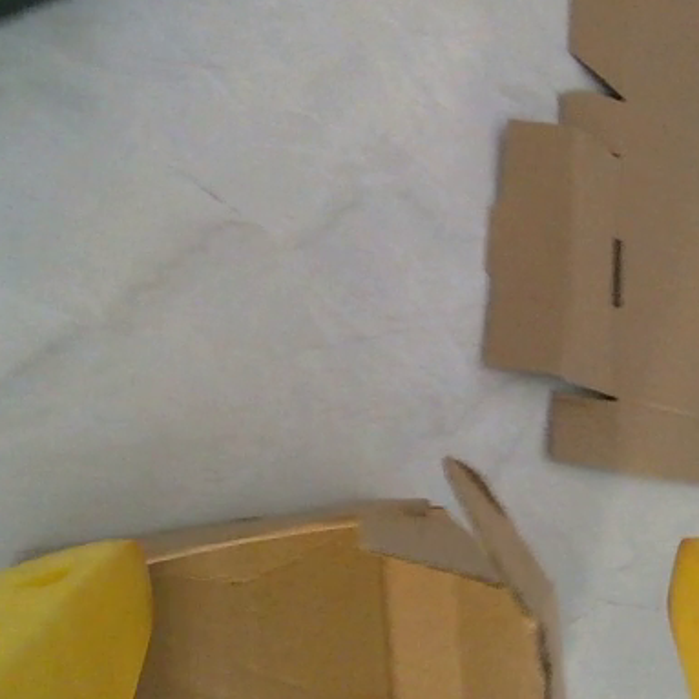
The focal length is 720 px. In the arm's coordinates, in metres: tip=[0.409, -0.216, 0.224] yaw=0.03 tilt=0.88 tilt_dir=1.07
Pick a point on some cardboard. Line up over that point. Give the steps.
Cardboard: pixel (667, 278)
Spot straight below the gripper: (116, 533)
Error right in the picture ~ 0.288 m
Error up in the picture ~ 0.136 m
Picture right, in the arm's axes = (cos(yaw), sin(yaw)) = (cos(0.03), sin(0.03)) = (1.000, 0.030)
Picture up, in the arm's axes = (-sin(yaw), cos(yaw)) = (-0.030, 1.000)
Move = error right * picture right + error up * picture up = 0.288 * (1.000, 0.030) + 0.136 * (-0.030, 1.000) = (0.284, 0.145) m
Target = tip + move = (0.409, -0.216) + (0.284, 0.145) = (0.693, -0.071) m
Distance to move = sqrt(0.284**2 + 0.145**2) = 0.319 m
Lined up before moving (within 0.02 m)? 0.319 >= 0.02, so no
